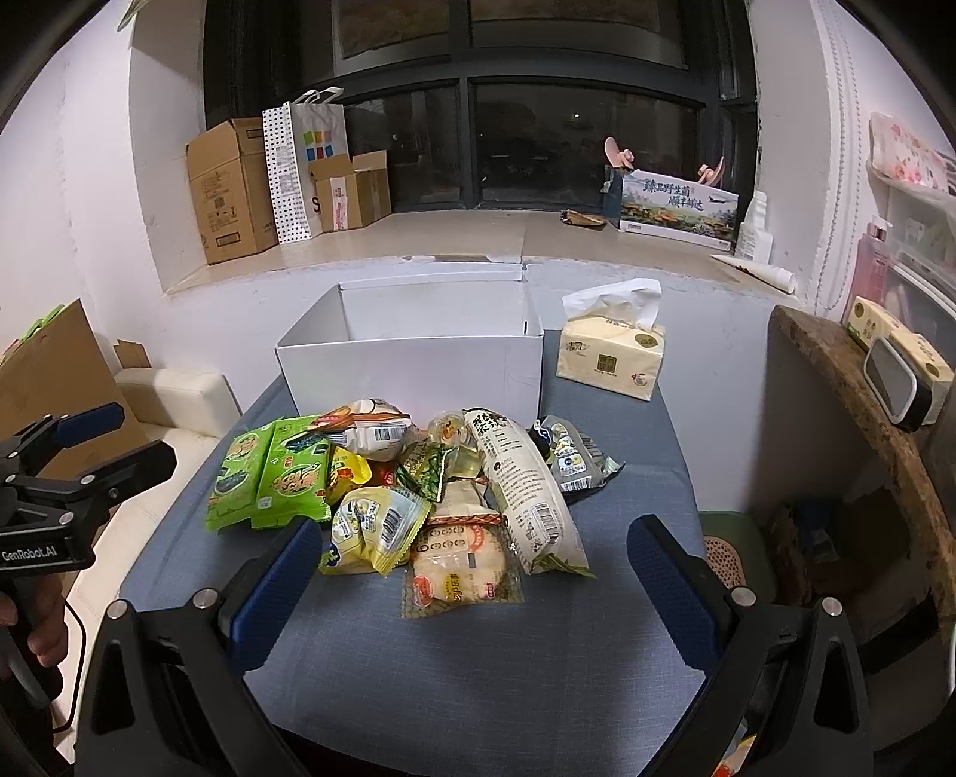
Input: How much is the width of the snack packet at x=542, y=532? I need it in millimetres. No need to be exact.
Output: 50 mm
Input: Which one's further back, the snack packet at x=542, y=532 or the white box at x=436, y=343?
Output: the white box
